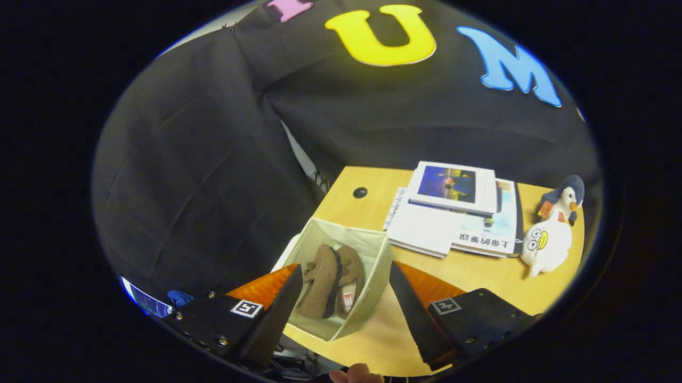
Estimate the camera's range to the open beige fabric storage box near [373, 249].
37.7 centimetres

i need the depth for the table near [373, 205]
56.1 centimetres

Find the depth of the point at [330, 201].
63.9 centimetres

Estimate how far from the lens the point at [327, 235] is.
44.3 centimetres

Estimate depth: the point at [336, 213].
58.7 centimetres

What's the camera depth reading for the point at [453, 132]?
44.3 centimetres

Depth of the point at [280, 109] from the viewer?
71.9 centimetres

